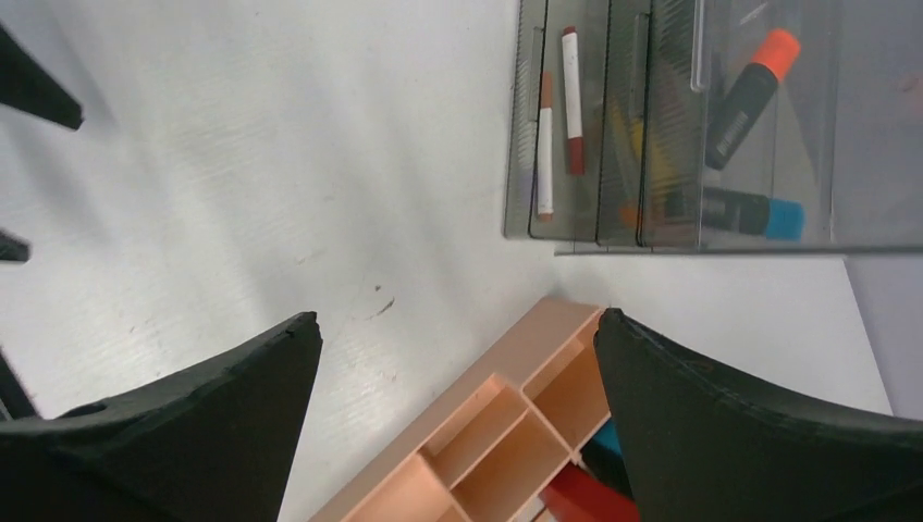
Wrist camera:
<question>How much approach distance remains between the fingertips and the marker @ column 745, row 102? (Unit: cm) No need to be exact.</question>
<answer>20 cm</answer>
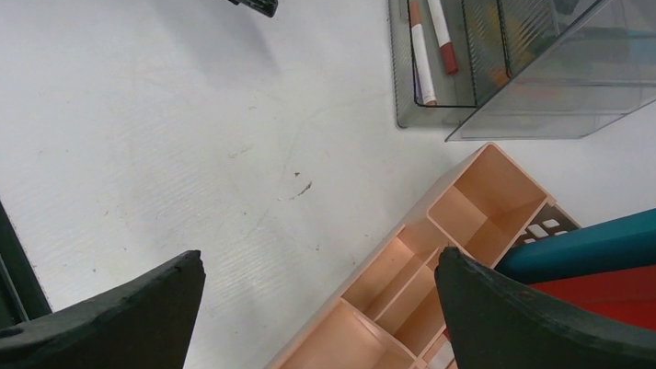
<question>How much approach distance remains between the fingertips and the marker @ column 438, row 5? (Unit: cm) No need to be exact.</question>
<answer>37 cm</answer>
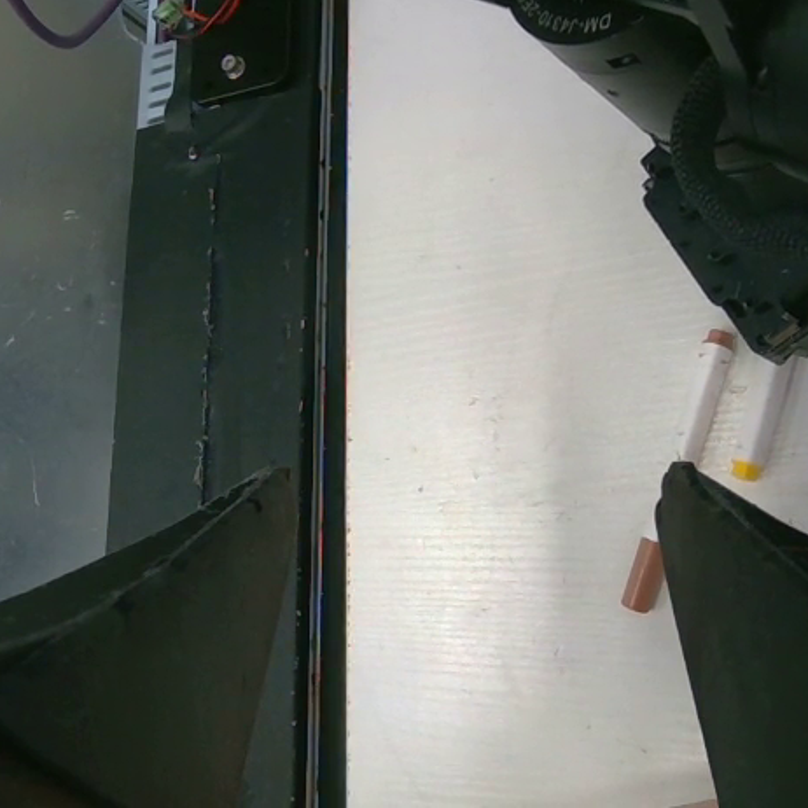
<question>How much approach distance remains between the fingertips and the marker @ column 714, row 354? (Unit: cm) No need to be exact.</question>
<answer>13 cm</answer>
